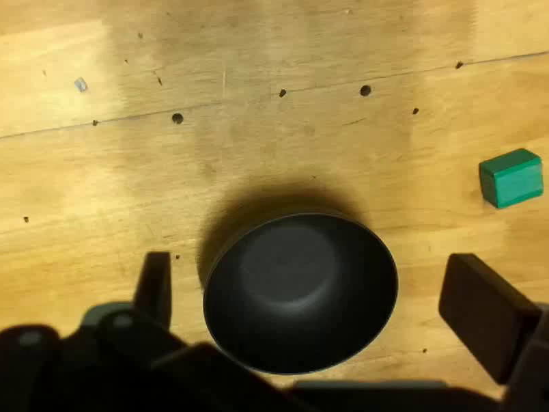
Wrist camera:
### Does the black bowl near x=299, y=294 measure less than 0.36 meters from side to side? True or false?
True

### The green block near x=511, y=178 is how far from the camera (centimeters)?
Estimated at 43 centimeters.

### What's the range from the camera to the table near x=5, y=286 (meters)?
It's roughly 0.48 meters from the lens.

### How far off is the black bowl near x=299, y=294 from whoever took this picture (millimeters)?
Approximately 499 millimeters.

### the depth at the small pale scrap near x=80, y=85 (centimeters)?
Roughly 40 centimeters.

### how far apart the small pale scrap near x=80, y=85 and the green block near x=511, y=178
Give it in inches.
They're about 14 inches apart.

